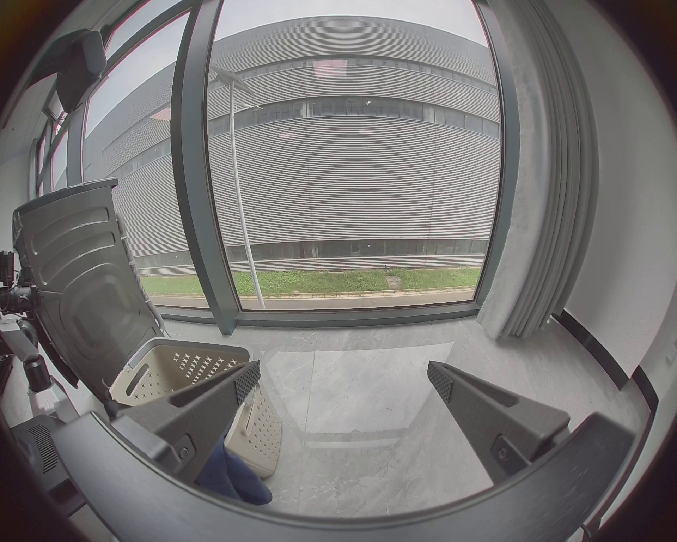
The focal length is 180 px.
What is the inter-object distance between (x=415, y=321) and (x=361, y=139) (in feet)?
3.021

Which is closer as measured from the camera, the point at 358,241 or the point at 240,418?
the point at 240,418

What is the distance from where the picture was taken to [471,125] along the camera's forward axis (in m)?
0.592

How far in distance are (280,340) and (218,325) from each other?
35.3cm

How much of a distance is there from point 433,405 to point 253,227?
1.039 meters

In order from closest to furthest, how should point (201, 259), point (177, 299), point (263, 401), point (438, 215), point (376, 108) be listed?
point (263, 401)
point (376, 108)
point (201, 259)
point (438, 215)
point (177, 299)

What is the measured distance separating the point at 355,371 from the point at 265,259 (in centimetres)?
65.6

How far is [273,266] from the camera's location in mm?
882

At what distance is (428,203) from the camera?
2.499ft

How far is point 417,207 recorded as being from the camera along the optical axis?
2.530ft

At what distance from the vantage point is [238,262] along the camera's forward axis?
868 mm

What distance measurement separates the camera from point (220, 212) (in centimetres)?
75.7

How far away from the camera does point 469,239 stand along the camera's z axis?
0.837 m

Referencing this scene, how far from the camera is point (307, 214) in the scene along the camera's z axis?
2.556 feet

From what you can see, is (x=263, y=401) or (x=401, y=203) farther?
(x=401, y=203)

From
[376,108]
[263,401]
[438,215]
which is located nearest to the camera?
[263,401]

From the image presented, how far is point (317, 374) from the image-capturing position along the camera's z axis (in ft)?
2.234

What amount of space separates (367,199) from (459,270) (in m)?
0.648

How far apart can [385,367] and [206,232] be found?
97.4 centimetres

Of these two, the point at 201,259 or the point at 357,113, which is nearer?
the point at 357,113

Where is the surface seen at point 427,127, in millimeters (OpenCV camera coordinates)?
(378, -615, 616)

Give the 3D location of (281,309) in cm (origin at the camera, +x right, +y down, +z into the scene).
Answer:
(-31.9, 21.9, 98.6)

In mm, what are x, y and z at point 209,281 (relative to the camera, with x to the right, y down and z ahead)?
(-590, 47, 730)
